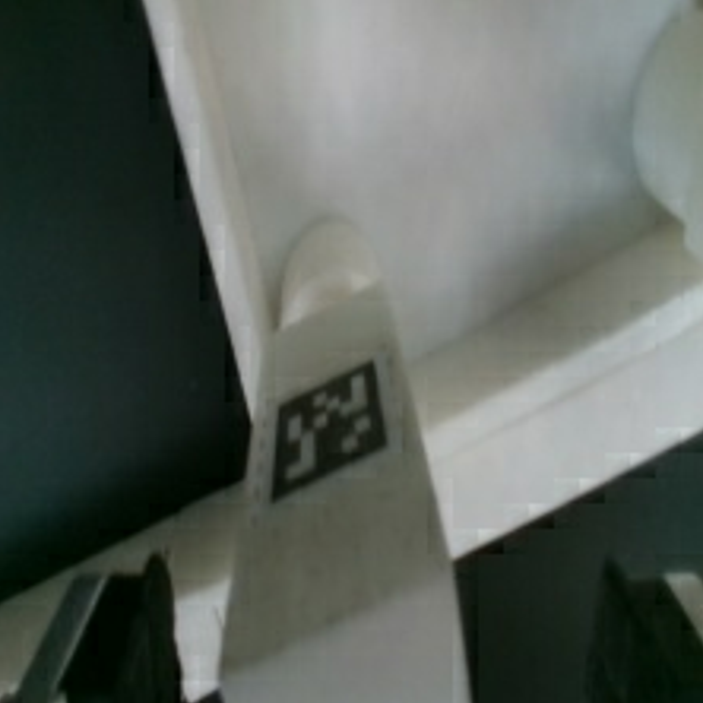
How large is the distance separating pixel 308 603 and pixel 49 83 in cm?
11.8

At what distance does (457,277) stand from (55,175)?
0.396 ft

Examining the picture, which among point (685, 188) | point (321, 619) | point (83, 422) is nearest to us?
point (321, 619)

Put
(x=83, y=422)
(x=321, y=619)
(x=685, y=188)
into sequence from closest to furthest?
1. (x=321, y=619)
2. (x=685, y=188)
3. (x=83, y=422)

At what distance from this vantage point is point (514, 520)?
0.15 metres

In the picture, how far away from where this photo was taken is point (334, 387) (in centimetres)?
10.1

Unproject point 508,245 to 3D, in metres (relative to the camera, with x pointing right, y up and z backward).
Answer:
(0.050, 0.019, -0.159)

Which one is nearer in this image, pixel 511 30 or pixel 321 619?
pixel 321 619

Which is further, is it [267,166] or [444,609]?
[267,166]

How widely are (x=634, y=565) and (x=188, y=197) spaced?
0.595 ft

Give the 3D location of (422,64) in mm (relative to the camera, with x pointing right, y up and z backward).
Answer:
(21, 47, -144)

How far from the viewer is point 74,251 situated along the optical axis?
0.15 metres

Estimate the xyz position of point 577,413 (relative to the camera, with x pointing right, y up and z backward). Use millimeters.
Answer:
(65, -10, -144)

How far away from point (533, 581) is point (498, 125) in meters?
0.10

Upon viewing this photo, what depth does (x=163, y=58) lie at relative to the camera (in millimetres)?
114

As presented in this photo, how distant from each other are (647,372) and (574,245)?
3.1cm

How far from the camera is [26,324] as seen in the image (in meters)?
0.15

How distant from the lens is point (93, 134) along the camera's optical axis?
0.468ft

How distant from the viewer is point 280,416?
10.0 cm

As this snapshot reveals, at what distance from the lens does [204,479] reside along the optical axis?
0.17 meters

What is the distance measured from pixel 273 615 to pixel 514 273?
0.11m

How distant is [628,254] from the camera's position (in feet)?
0.52

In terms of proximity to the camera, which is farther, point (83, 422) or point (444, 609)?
point (83, 422)
